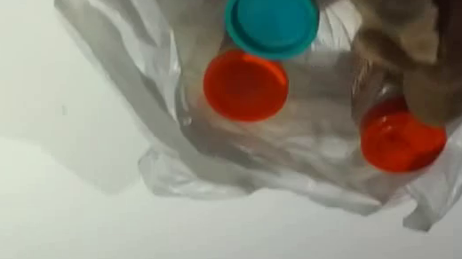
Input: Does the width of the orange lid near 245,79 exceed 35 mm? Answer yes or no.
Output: yes
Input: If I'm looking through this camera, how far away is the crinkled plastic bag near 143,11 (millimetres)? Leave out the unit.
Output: 315
